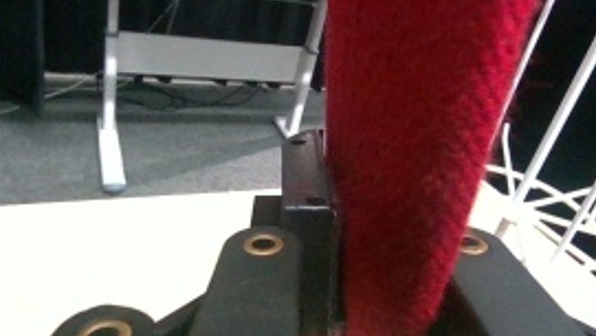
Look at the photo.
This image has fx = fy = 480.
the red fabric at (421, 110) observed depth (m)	0.06
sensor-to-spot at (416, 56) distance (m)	0.06
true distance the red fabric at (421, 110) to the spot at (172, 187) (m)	1.50
